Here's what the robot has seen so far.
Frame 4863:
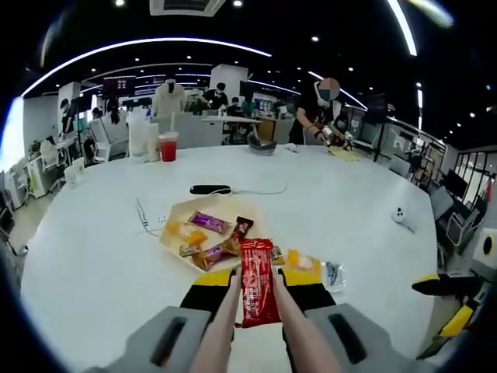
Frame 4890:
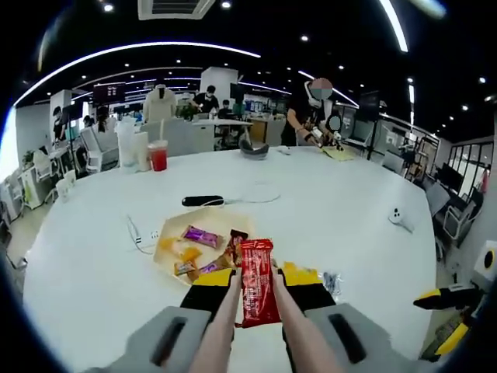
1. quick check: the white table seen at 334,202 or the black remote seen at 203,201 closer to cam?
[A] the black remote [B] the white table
A
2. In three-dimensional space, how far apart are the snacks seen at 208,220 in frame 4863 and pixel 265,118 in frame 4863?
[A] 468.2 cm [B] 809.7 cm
A
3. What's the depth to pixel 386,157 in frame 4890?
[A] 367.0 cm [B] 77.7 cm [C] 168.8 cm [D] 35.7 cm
A
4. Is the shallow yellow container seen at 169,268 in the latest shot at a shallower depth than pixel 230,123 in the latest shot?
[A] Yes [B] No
A
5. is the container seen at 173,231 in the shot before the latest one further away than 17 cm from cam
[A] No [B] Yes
B
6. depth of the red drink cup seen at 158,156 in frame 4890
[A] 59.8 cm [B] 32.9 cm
A
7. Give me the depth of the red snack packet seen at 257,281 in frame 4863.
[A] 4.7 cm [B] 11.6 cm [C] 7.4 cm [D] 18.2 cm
B
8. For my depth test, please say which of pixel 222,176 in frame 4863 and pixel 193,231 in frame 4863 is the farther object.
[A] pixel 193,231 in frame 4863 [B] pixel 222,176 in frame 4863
B
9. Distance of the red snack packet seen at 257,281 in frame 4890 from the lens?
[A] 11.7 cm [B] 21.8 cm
A
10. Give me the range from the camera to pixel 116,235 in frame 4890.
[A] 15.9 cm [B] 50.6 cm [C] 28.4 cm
C
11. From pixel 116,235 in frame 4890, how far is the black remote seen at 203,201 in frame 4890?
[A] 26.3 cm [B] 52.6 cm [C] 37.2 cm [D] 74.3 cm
A
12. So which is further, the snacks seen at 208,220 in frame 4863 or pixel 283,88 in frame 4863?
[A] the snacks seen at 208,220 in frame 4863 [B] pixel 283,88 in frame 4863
B
